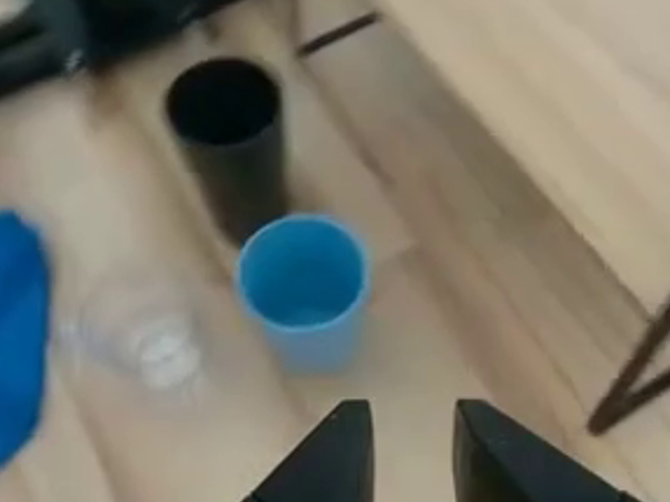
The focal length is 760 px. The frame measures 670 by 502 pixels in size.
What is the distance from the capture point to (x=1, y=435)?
1.674ft

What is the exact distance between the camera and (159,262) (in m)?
0.580

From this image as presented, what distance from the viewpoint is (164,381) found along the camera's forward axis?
20.82 inches

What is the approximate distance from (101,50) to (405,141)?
0.920 feet

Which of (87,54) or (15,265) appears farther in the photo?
(87,54)

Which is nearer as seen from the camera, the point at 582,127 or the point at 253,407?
the point at 582,127

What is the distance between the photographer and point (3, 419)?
51.5cm

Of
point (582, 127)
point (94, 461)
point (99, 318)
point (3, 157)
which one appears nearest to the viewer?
point (582, 127)

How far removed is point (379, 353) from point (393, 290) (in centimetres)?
5.1

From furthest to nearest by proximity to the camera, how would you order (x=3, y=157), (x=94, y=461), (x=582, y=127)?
(x=3, y=157) > (x=94, y=461) > (x=582, y=127)

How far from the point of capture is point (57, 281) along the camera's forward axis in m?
0.576

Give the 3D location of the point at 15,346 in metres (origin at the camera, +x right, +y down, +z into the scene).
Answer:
(-0.227, 0.069, 0.541)

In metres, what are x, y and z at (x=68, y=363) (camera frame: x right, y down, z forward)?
(-0.189, 0.080, 0.540)

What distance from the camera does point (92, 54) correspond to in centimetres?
68.0

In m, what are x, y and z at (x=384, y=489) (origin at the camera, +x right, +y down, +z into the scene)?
(0.032, 0.154, 0.483)

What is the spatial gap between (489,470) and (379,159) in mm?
546

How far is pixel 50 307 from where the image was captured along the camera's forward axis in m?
0.565

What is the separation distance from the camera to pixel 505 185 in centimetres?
60.1

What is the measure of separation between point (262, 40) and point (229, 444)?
370 millimetres

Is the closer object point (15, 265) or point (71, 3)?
point (15, 265)

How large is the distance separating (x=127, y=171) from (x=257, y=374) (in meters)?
0.213

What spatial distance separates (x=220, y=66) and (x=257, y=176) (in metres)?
0.076

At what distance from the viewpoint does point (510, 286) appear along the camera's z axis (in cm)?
55.5
